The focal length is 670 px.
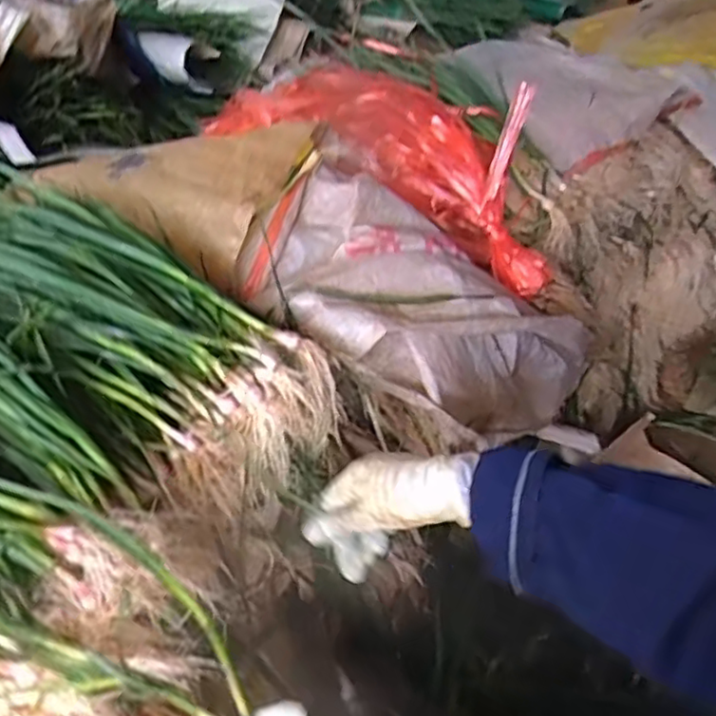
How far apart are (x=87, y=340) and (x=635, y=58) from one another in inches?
65.15

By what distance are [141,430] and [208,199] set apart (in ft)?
0.882

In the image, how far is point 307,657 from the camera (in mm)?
685

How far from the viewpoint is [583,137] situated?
1.006 m

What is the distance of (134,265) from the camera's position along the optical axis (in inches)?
25.28

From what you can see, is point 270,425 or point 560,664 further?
point 560,664

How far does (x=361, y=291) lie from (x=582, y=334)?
1.218 ft

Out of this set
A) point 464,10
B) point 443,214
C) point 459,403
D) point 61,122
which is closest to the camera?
point 459,403

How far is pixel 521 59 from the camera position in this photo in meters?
0.970

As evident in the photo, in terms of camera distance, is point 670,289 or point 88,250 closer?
point 88,250

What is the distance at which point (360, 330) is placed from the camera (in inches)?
25.63

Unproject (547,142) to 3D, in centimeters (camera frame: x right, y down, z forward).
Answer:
(28.5, -32.3, 100.7)

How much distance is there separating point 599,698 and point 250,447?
53.5cm

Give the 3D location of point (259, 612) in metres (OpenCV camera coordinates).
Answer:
(-0.088, 0.228, 0.601)

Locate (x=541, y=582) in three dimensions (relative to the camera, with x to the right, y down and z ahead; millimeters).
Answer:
(124, 151, 451)

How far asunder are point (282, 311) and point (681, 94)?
864 millimetres

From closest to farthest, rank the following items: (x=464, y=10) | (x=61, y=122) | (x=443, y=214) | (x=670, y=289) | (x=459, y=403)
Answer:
1. (x=459, y=403)
2. (x=443, y=214)
3. (x=61, y=122)
4. (x=670, y=289)
5. (x=464, y=10)

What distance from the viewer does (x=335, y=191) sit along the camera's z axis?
2.433 ft

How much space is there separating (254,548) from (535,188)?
23.88 inches

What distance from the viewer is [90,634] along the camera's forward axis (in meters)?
0.489

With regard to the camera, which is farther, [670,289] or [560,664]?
[670,289]

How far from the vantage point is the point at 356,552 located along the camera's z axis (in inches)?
21.48

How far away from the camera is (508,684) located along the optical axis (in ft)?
2.625
